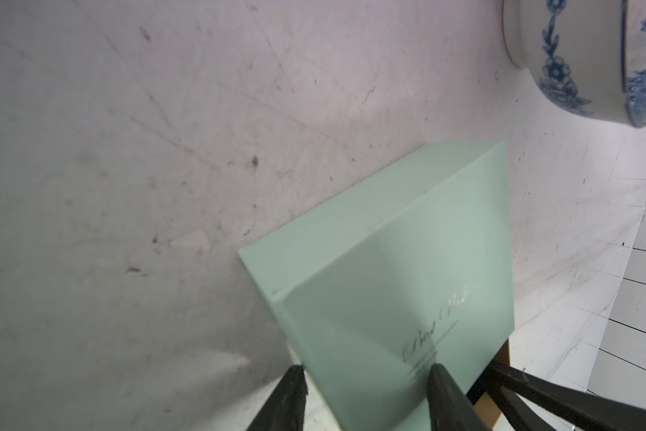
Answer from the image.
Query: State the up/down offset of the mint jewelry box at (377,275) from the gripper's pointing line in the end effector's frame. (in inches) Return JSON. Use signs: + is down.
Result: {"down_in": -1.8}
Query: Compute the depth of the mint jewelry box at (377,275) in camera coordinates. (in inches) Return JSON.
Result: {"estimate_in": 2.7}
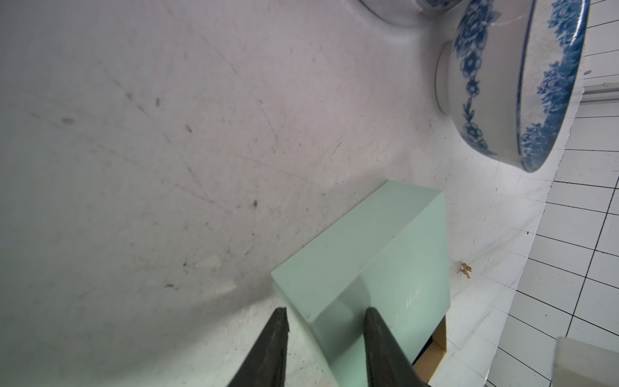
Query: State the up/down offset of the blue-and-white bowl at (502,84) from the gripper's pointing line in the end effector's frame. (in inches) Return JSON. Count down as positive.
Result: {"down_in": -3.3}
Query: Compute the depth of the box at (368,241) in camera coordinates. (in inches) Return JSON.
Result: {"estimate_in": 3.9}
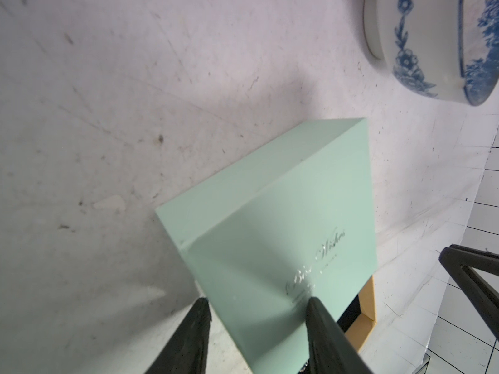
Query: State the up/down offset of the bowl at (422,49) from the gripper's pointing line in the end effector's frame. (in inches) Return JSON. Use signs: + is down.
Result: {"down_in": -3.8}
Query: Compute the depth of the bowl at (422,49) in camera coordinates. (in inches) Return JSON.
Result: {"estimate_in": 3.9}
